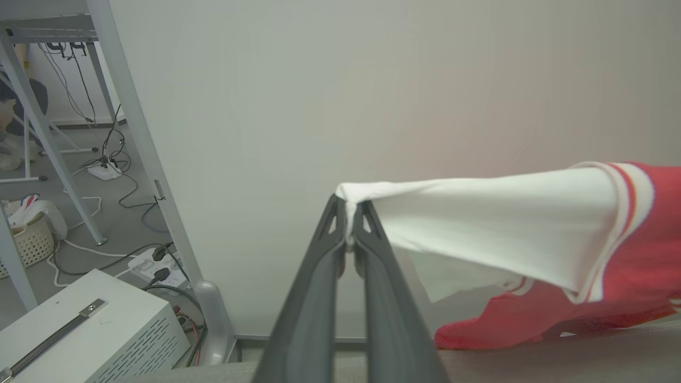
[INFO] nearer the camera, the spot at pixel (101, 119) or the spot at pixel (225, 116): The spot at pixel (225, 116)
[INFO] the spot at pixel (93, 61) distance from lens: 133.9 cm
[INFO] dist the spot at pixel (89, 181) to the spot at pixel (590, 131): 171.3 cm
